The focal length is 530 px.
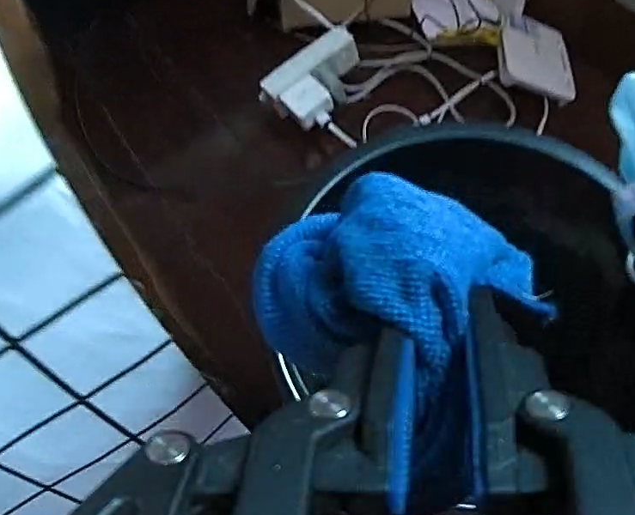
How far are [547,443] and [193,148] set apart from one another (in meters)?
0.614

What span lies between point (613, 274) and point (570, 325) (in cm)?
7.1

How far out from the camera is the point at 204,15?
2.482 ft

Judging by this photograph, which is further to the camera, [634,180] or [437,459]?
[634,180]

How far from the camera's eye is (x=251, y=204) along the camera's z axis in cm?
58.9

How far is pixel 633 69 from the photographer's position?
655 millimetres

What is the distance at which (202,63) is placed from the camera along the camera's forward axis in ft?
2.311

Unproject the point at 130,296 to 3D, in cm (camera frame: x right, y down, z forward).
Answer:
(-5.4, 1.2, 14.3)

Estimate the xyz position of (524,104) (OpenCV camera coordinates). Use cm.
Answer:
(27.1, -20.1, 63.3)

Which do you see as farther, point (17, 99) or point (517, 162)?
point (517, 162)

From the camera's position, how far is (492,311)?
0.335 feet

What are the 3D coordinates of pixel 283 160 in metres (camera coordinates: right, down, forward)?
(-0.042, -0.113, 0.616)

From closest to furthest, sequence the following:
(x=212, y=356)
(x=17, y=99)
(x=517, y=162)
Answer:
(x=17, y=99)
(x=517, y=162)
(x=212, y=356)

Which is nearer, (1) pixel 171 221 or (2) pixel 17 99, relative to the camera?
(2) pixel 17 99

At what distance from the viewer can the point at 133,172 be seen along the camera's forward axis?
619 mm

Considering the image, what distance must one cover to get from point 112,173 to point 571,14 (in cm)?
72.1

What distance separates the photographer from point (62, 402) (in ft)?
0.500

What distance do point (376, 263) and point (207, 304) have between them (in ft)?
1.480

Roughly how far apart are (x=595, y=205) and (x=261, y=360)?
0.337 meters

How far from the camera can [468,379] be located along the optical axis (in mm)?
88

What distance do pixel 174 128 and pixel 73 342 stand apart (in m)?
0.555

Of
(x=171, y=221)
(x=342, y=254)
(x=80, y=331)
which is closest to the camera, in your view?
(x=342, y=254)

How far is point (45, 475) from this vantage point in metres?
0.171
